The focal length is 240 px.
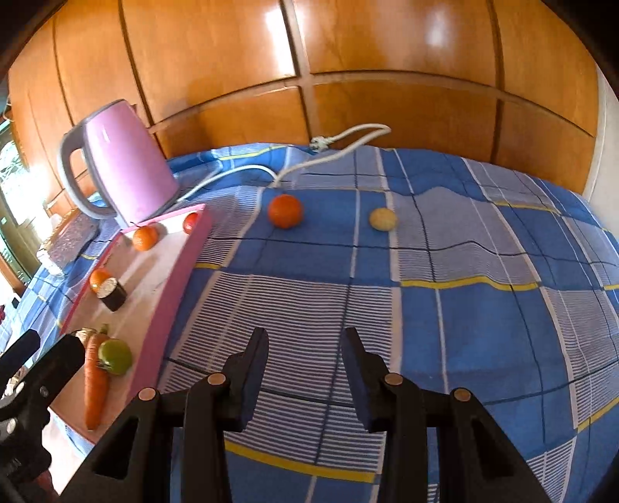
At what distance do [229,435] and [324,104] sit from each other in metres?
0.49

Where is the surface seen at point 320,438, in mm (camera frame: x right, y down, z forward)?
(10, 104, 121)

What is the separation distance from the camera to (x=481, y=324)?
0.498 ft

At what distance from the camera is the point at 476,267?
18.7 centimetres

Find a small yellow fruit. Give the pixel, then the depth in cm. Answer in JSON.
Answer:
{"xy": [382, 219], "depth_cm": 24.3}

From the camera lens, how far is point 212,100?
0.38 meters

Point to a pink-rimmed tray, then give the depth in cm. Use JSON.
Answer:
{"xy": [176, 282], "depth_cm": 20.9}

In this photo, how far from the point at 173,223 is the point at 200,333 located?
7.68 inches

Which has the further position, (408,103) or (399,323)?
(408,103)

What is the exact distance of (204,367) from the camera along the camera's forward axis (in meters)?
0.16

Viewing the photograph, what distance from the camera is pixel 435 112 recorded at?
32.2 centimetres

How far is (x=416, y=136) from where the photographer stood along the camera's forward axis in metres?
0.37

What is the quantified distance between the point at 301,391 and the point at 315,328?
5.2 centimetres

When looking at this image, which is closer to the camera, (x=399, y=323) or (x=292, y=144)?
(x=399, y=323)

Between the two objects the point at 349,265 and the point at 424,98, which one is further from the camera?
the point at 424,98

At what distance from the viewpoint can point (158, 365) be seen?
16.0 centimetres

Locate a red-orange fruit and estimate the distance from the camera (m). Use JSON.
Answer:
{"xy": [284, 211], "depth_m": 0.259}

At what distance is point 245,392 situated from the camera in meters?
0.07

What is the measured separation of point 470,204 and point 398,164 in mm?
144

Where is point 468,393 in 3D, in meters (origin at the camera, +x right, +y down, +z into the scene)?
(0.059, 0.044, 0.062)
